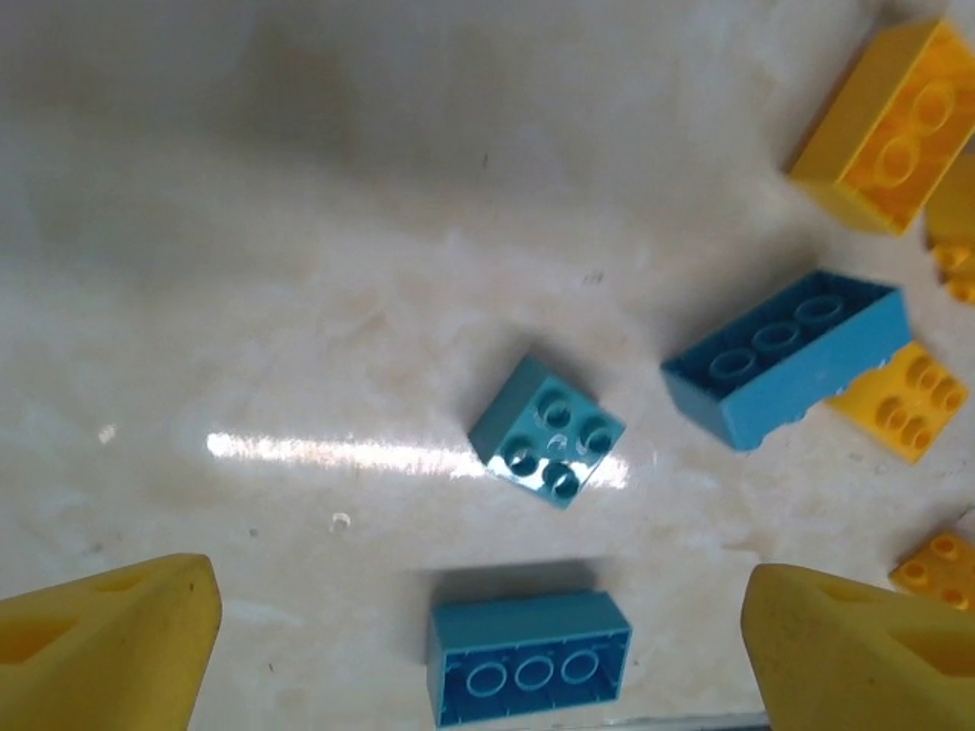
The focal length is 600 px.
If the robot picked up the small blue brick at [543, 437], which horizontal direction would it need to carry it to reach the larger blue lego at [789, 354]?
right
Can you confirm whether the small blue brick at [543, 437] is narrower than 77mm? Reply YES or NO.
YES
